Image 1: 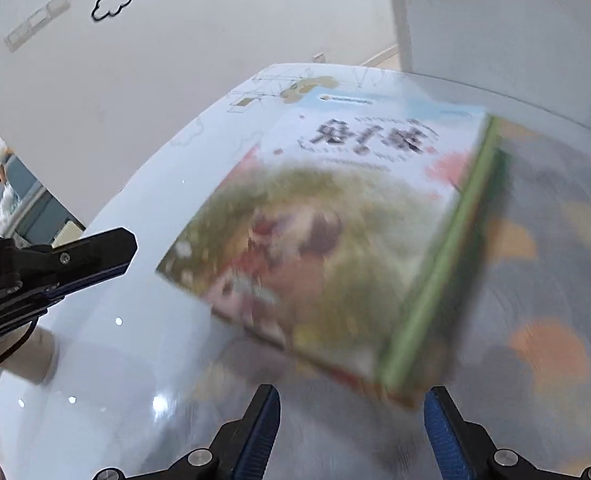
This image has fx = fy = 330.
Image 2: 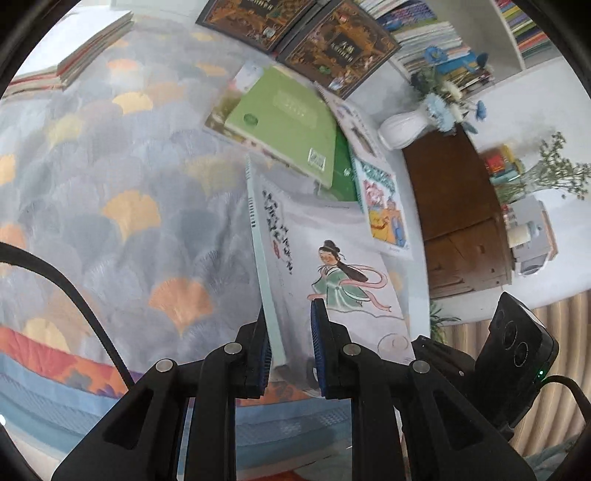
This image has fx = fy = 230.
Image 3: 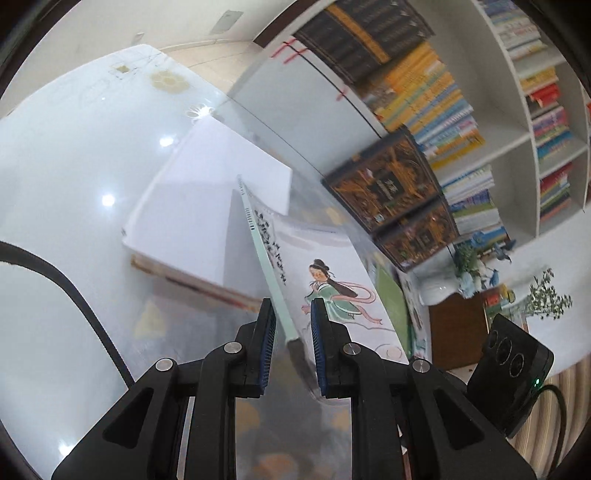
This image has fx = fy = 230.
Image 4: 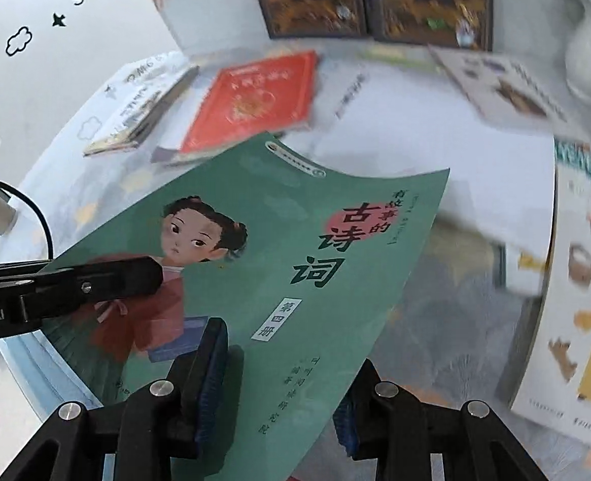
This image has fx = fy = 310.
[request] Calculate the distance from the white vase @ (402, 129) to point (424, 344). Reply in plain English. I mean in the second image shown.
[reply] Estimated: 0.533m.
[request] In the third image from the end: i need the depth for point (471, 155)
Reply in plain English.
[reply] 0.418m or so.
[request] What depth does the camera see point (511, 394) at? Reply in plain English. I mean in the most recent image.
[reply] Estimated at 0.158m.
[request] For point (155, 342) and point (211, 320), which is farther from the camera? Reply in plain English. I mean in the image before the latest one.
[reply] Point (211, 320) is the more distant one.
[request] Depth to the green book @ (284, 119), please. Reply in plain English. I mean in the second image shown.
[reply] That's 0.310m.
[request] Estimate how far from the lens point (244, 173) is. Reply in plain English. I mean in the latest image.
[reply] The depth is 0.209m.
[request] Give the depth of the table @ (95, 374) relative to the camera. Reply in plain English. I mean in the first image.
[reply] Maybe 0.230m.
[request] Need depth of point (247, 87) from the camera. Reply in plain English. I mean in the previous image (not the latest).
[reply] Maybe 0.368m.
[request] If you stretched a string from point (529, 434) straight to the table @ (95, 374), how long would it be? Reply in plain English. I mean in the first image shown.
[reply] Roughly 0.318m in a straight line.
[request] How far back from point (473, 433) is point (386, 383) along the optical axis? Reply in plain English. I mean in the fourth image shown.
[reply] Looks like 0.023m.
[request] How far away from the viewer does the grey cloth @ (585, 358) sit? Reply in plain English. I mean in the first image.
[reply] The camera is 0.121m from the grey cloth @ (585, 358).
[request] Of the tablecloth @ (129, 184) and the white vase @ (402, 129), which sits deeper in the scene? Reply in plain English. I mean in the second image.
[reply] It's the white vase.
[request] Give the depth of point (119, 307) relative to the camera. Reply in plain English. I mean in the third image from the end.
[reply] It's about 0.140m away.
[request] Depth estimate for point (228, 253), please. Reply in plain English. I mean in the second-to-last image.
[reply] Close to 0.194m.
